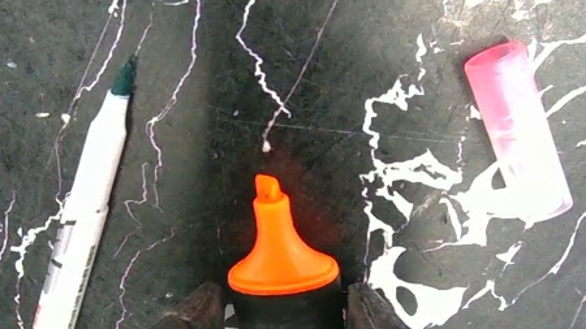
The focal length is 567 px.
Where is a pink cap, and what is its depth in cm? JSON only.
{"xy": [517, 132], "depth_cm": 12.1}
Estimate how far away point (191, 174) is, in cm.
13.8
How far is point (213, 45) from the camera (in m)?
0.124
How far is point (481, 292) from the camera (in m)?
0.150
